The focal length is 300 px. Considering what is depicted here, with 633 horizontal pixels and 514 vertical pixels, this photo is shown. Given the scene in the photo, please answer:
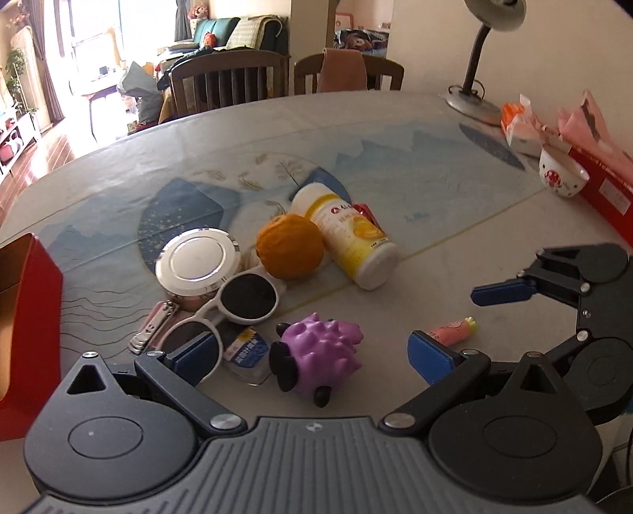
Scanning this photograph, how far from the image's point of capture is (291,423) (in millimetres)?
61

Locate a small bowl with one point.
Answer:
(562, 174)

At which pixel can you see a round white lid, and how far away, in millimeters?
(196, 263), 233 millimeters

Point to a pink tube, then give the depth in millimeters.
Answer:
(455, 328), 208 millimeters

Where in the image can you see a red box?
(24, 316)

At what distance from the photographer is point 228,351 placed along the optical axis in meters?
0.193

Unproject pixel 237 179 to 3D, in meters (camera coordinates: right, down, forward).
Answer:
(-0.094, -0.107, 0.354)

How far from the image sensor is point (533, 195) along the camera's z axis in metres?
0.383

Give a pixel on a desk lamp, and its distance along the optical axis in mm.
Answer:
[472, 106], 595 mm

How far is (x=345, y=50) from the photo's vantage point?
0.864 meters

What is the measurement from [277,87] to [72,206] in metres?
1.001

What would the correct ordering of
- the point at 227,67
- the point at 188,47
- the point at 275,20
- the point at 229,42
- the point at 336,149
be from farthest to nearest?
the point at 188,47
the point at 229,42
the point at 275,20
the point at 227,67
the point at 336,149

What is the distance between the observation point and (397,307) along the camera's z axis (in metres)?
0.242

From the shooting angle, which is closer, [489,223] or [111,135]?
[489,223]

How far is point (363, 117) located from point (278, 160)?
0.767ft

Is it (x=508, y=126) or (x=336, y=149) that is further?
(x=508, y=126)

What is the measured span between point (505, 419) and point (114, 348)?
0.259m

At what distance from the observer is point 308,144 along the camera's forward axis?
0.421 meters

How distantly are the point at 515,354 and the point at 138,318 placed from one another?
33.2 centimetres

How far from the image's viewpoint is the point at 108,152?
0.417m

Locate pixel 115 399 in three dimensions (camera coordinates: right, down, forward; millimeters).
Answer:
(-53, 36, 60)

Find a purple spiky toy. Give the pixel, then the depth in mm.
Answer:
[321, 356], 157 mm

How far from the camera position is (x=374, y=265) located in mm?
223
